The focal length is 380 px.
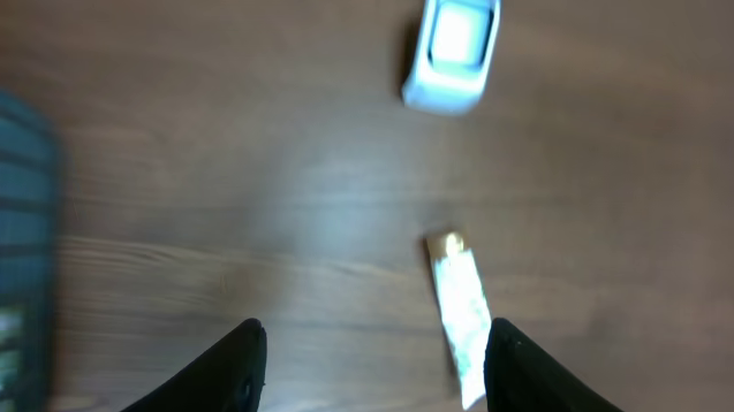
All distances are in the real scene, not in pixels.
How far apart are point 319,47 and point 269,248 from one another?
255mm

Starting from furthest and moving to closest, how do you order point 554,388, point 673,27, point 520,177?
point 673,27 > point 520,177 > point 554,388

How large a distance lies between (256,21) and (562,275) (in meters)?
0.53

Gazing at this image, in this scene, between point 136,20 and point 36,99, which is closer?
point 36,99

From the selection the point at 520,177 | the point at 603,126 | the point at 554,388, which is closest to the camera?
the point at 554,388

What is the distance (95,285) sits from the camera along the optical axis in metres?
0.39

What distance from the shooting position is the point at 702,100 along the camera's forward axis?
61.6 cm

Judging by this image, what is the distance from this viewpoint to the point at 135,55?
1.367 feet

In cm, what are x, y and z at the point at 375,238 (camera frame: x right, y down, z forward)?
(1.0, 4.1, 46.6)

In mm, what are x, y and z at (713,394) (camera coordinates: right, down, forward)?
(544, 295, 579)

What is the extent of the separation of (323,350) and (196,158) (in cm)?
26.7

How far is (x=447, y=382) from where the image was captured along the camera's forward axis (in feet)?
1.56

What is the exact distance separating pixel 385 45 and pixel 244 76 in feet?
0.60

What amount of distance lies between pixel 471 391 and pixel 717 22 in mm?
741

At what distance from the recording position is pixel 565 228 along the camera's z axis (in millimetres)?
534

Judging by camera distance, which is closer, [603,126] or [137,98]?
[137,98]

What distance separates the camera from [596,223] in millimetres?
548

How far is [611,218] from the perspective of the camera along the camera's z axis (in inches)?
21.84

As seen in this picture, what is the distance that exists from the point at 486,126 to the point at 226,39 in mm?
351

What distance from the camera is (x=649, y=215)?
0.57m

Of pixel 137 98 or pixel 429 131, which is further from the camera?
pixel 429 131

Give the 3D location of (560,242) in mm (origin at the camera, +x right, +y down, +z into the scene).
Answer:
(277, 52, 531)

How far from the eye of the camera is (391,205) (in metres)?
0.47
